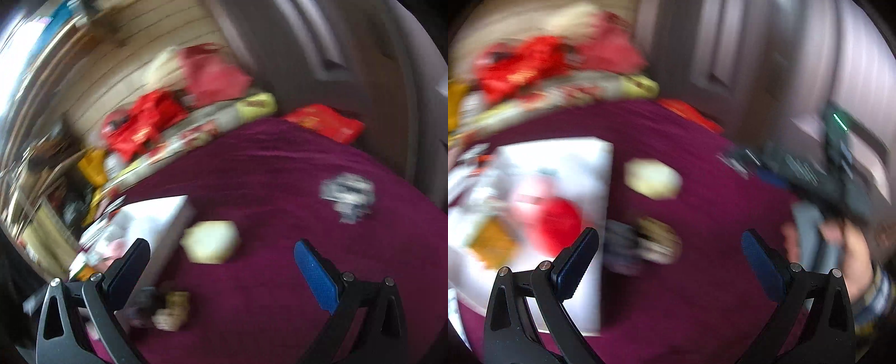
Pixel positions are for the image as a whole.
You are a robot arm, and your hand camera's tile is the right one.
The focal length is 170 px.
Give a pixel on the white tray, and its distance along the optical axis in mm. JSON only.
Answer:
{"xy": [594, 174], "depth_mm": 236}

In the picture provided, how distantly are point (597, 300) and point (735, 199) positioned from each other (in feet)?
0.820

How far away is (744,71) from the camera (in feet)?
1.837

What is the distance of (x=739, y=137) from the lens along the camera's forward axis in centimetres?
58.0

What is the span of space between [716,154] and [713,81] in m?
0.534

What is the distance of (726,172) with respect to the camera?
33.7 cm

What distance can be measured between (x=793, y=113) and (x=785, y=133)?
0.087m

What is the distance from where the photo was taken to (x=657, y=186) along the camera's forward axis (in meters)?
0.250

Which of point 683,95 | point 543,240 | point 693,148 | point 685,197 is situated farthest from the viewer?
point 683,95

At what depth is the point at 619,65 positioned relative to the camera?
59.3 cm

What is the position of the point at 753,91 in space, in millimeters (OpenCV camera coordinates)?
(278, -300, 461)

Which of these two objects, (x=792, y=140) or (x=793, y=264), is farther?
(x=792, y=140)

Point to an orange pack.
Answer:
(490, 246)

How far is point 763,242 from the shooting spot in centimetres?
8.3

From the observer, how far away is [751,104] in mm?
488

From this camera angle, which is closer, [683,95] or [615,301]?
[615,301]

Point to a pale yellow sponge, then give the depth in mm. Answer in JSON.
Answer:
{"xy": [654, 182], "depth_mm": 252}

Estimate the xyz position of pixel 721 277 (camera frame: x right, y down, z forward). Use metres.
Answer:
(0.059, 0.108, 0.169)

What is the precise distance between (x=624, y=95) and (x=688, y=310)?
725 millimetres

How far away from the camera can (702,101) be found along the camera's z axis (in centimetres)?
80.4

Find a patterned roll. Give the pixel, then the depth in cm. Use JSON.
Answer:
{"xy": [560, 92], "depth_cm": 46.8}

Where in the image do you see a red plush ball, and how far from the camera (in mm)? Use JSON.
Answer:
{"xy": [560, 221], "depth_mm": 143}
